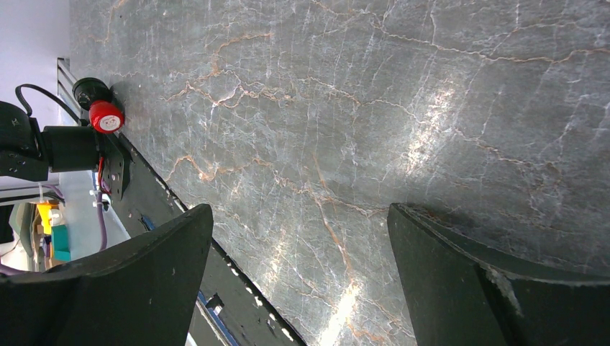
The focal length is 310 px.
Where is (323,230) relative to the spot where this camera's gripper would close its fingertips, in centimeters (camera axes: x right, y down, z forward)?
(1.4, 1.7, 3.7)

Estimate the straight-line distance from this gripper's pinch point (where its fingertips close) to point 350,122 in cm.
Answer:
5.4

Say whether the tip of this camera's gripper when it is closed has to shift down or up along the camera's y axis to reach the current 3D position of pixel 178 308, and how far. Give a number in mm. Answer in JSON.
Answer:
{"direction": "down", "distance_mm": 30}

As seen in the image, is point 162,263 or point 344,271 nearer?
point 162,263

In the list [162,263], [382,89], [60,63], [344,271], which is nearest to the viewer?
[162,263]

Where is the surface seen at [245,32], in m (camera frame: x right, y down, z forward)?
(-0.041, -0.099, 0.217)

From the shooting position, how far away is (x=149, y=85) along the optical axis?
1.097ft

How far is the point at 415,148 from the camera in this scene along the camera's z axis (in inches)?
5.66

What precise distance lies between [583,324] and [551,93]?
0.292ft

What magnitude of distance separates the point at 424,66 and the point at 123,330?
14.4 centimetres

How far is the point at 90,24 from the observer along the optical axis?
17.95 inches

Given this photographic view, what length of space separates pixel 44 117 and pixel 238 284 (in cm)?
65.5

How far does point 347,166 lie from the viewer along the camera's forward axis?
17.0cm

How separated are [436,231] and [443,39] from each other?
8.2 centimetres

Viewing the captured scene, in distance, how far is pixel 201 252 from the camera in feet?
0.432

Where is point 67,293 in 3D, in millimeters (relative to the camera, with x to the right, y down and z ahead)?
(-44, 22, 58)

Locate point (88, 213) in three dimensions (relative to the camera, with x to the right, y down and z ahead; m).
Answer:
(-0.384, 0.070, 0.552)

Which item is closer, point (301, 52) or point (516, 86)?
point (516, 86)

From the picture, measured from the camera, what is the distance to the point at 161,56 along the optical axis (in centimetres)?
30.8

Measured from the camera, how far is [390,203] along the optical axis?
15.5 cm

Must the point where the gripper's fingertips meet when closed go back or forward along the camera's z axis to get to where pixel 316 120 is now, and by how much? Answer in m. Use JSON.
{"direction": "forward", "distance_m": 0.032}

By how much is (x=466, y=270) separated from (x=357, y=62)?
0.381 ft

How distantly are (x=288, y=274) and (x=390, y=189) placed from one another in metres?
0.099

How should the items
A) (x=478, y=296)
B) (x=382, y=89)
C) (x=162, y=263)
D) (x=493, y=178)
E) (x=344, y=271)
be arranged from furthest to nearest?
1. (x=344, y=271)
2. (x=382, y=89)
3. (x=493, y=178)
4. (x=162, y=263)
5. (x=478, y=296)

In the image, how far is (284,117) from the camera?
200 millimetres

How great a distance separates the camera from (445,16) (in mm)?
129

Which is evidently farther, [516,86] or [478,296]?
[516,86]
